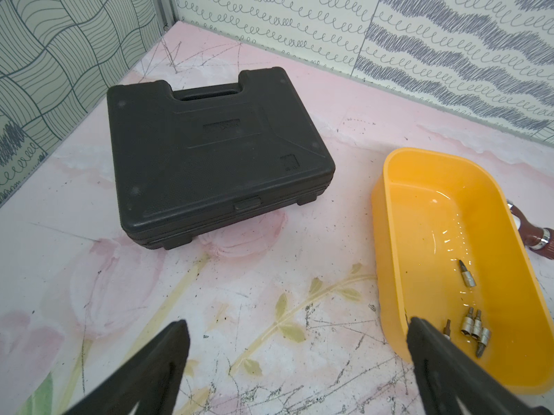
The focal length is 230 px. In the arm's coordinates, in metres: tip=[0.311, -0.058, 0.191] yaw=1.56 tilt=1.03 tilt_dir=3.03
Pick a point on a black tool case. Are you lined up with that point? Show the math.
Black tool case: pixel (220, 151)
Spot straight below the gripper: (271, 346)
Gap right in the picture ~ -0.070 m
Gap up in the picture ~ 0.172 m
Picture right, in the arm's axes = (cos(yaw), sin(yaw)) = (cos(1.56), sin(1.56)) = (0.011, 1.000)
Picture up, in the arm's axes = (-sin(yaw), cos(yaw)) = (-1.000, 0.011)
Move = gap right * picture right + gap up * picture up = -0.070 * (0.011, 1.000) + 0.172 * (-1.000, 0.011) = (-0.173, -0.068) m
Target = tip + move = (0.311, -0.058) + (-0.173, -0.068) = (0.138, -0.126) m
Distance to move = sqrt((-0.173)**2 + (-0.068)**2) = 0.186 m
Lined up (within 0.02 m)? 0.186 >= 0.02, so no
